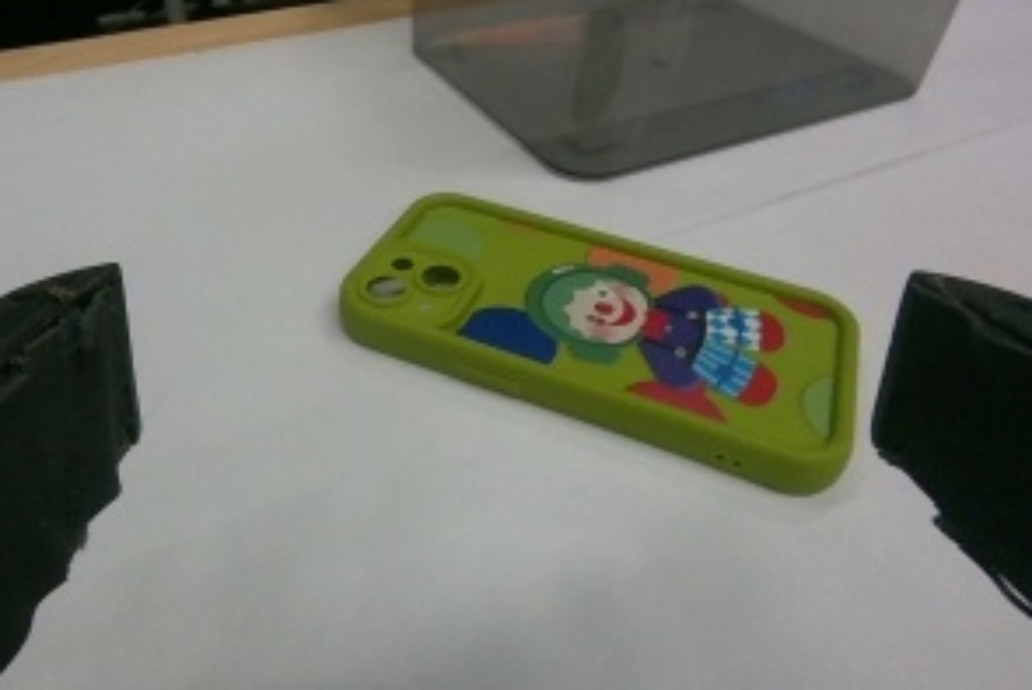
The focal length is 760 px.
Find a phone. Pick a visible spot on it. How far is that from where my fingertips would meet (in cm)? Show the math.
Where the fingertips would meet: pixel (498, 321), depth: about 11.4 cm
Phone: pixel (687, 352), depth: about 22.2 cm
Ahead = object depth - fingertip depth = 22.2 - 11.4 = 10.8 cm
Right of the fingertips: about 6.4 cm
Down from the fingertips: about 1.6 cm
Straight-line distance = sqrt(ahead^2 + right^2 + down^2) = sqrt(10.8^2 + 6.4^2 + 1.6^2) = 12.7 cm
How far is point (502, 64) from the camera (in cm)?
33.1
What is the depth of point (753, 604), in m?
0.174
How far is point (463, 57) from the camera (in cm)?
36.0
